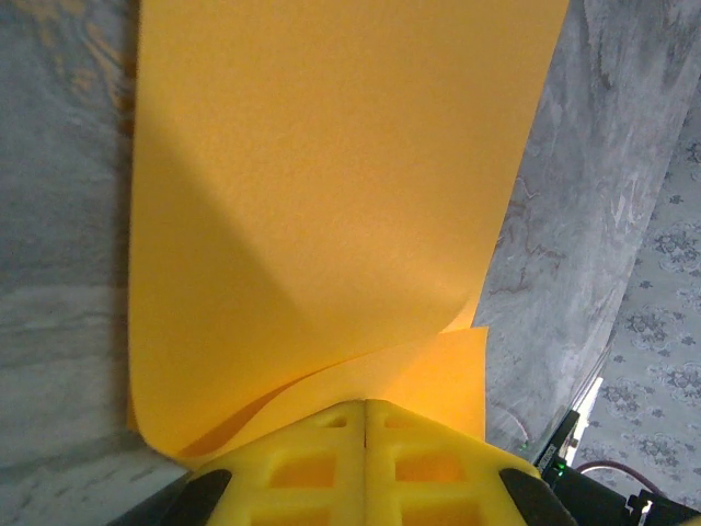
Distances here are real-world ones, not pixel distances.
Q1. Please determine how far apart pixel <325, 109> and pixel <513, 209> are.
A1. 9.1 cm

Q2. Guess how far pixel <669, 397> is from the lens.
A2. 58.3 cm

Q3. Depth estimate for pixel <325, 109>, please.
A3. 6.2 cm

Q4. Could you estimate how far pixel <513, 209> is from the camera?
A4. 13.5 cm

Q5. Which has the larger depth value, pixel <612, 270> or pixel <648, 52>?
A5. pixel <612, 270>

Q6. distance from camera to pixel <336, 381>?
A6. 8.4 cm

